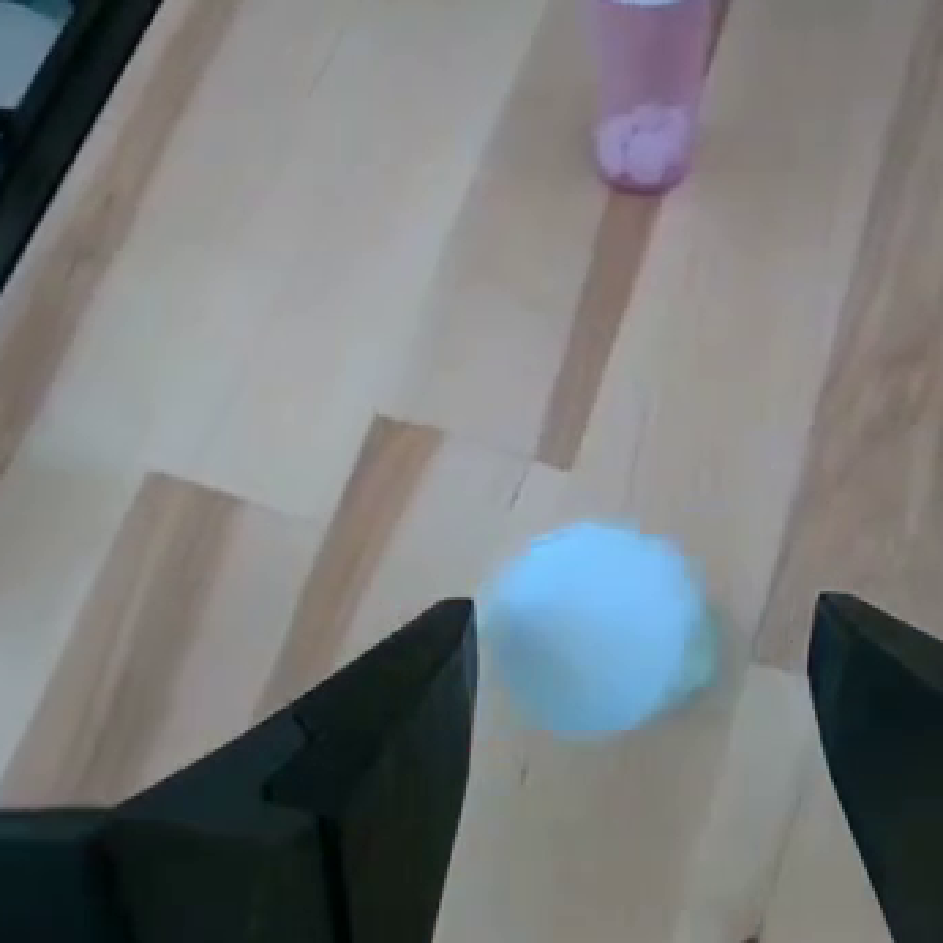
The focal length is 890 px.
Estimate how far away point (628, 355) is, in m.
0.186
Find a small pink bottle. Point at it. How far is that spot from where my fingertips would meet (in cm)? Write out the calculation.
Where the fingertips would meet: at (654, 635), depth: about 10.9 cm
Small pink bottle: at (666, 47), depth: about 15.9 cm
Forward = object depth - fingertip depth = 15.9 - 10.9 = 5.0 cm
Right of the fingertips: about 0.7 cm
Down from the fingertips: about -9.8 cm
Total distance = sqrt(forward^2 + right^2 + down^2) = sqrt(5.0^2 + 0.7^2 + (-9.8)^2) = 11.0 cm
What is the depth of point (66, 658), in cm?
17.7
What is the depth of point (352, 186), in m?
0.204
